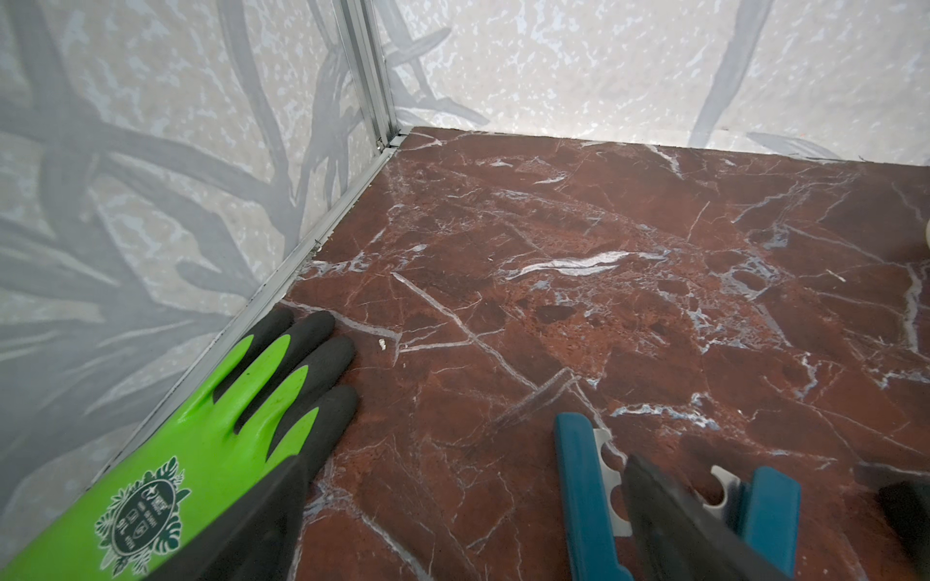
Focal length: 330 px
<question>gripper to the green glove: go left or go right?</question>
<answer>left</answer>
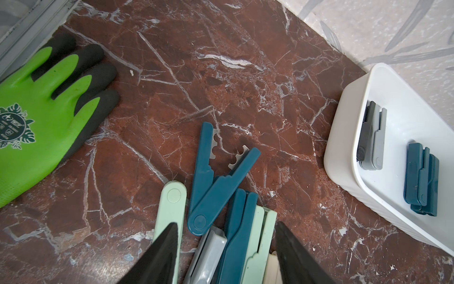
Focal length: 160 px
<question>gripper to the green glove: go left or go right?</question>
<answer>left</answer>
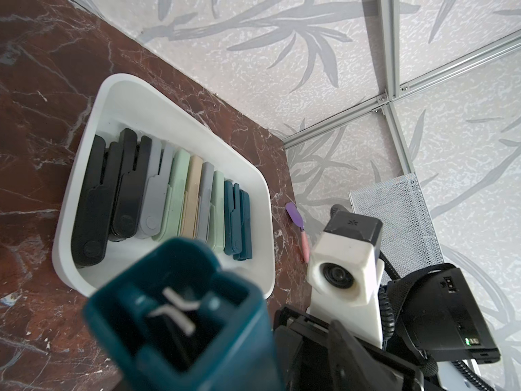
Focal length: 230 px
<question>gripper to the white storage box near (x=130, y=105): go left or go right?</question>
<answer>left</answer>
